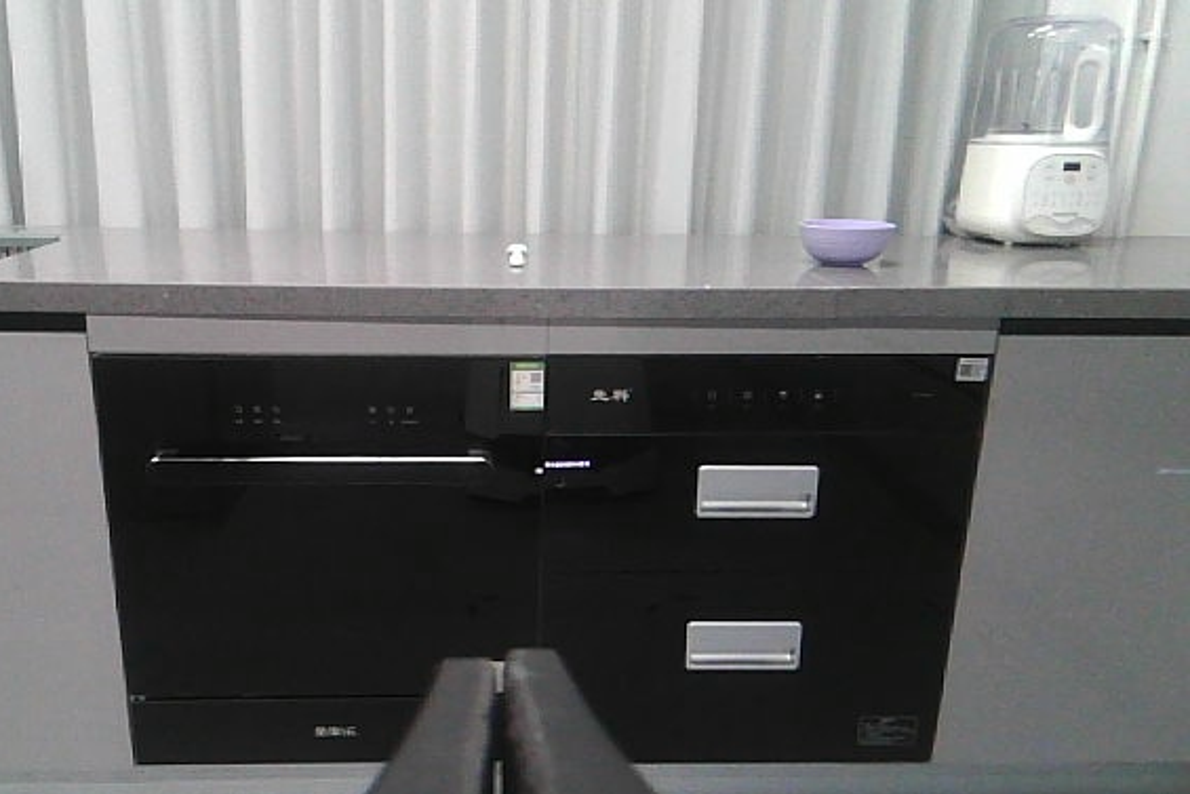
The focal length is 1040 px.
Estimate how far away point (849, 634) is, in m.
1.50
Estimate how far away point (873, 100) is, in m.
1.88
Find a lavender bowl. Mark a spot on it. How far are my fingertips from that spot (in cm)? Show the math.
Where the fingertips would meet: pixel (490, 724), depth ≈ 12.0 cm
Lavender bowl: pixel (837, 241), depth ≈ 147.0 cm
Ahead = object depth - fingertip depth = 147.0 - 12.0 = 135.0 cm
Right of the fingertips ≈ 49.0 cm
Down from the fingertips ≈ -34.3 cm
Straight-line distance = √(ahead² + right² + down²) = √(135.0² + 49.0² + (-34.3)²) = 147.7 cm
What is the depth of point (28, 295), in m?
1.31
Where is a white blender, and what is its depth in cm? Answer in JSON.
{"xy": [1037, 169], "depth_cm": 169.2}
